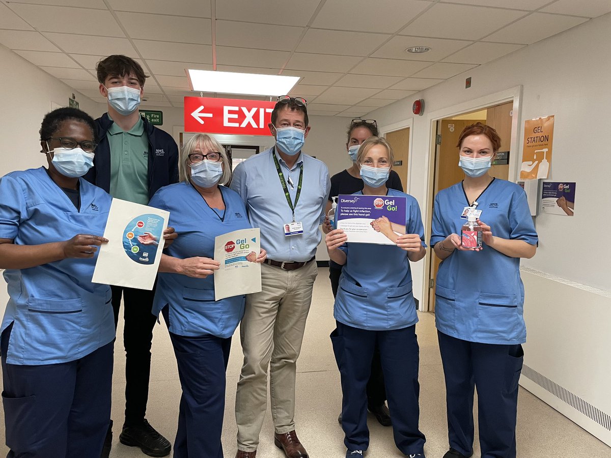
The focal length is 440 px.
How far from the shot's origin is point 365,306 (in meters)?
2.06

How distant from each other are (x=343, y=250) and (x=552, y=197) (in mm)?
1836

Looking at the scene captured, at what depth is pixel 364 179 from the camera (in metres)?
2.10

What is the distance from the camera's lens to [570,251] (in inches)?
116

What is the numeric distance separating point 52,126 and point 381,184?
137 cm

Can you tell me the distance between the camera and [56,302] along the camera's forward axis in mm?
1449

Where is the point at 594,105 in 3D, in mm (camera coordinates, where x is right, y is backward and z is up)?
(1829, -2766, 785)

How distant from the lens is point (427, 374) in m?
3.34

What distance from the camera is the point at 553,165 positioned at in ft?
10.1

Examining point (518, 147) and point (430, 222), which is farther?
point (430, 222)

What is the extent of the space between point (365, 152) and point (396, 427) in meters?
1.36

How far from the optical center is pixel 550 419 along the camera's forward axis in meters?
2.77

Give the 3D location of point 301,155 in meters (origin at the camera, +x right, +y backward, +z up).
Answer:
(-0.02, -2.18, 0.37)

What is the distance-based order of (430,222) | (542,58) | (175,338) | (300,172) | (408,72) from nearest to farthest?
(175,338) → (300,172) → (542,58) → (408,72) → (430,222)

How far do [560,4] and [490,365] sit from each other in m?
2.11

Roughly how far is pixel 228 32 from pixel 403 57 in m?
1.49

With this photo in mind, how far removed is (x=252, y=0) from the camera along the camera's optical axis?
8.64 ft

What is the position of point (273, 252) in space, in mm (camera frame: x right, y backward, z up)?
(-151, -2035, -110)

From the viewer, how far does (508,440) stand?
6.68 feet

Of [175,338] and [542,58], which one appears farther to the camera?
[542,58]

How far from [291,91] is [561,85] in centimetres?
298

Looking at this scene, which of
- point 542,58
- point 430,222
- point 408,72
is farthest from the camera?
point 430,222
